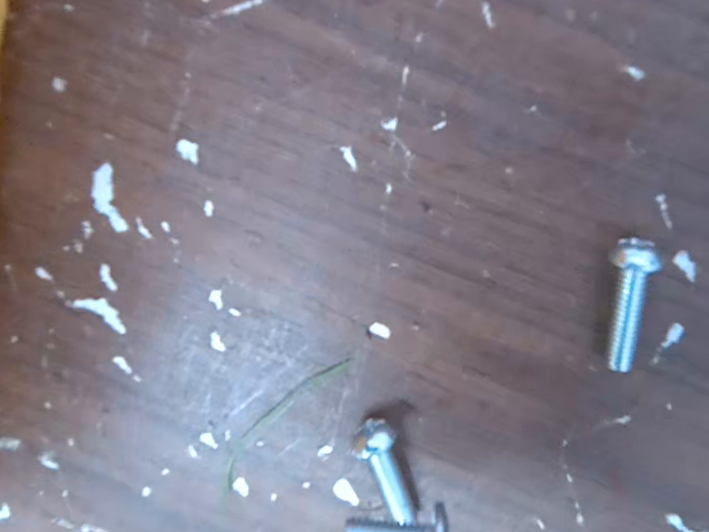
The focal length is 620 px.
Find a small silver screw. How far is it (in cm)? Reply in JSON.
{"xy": [633, 256], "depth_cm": 11.3}
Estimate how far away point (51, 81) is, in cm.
11.7
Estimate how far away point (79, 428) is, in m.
0.132
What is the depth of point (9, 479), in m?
0.135
